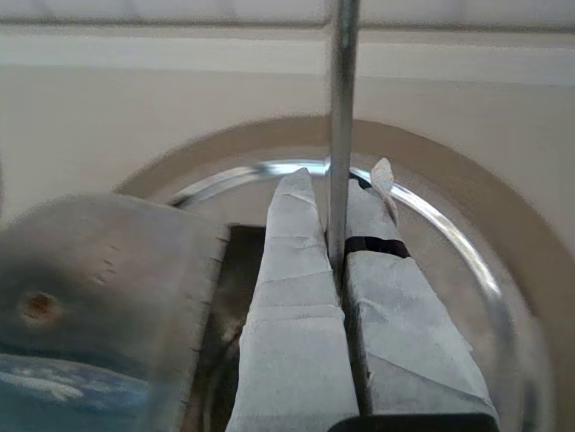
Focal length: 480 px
Depth reading at point <89, 294>?
That's 24.4 cm.
Depth ordering question: point <436, 172> in front of point <30, 133> relative to the camera? True or false?
true
Please report the distance between the lens and point <86, 287>.
That's 24.6 cm.
farther from camera: point <192, 246> or point <73, 336>?
Point <192, 246> is the farther one.
Distance of point <129, 266> from the lens?
25.7 cm from the camera.
If I drew a straight line from point <30, 133> to point <129, 266>, how long would it be?
Straight line: 17.5 cm.
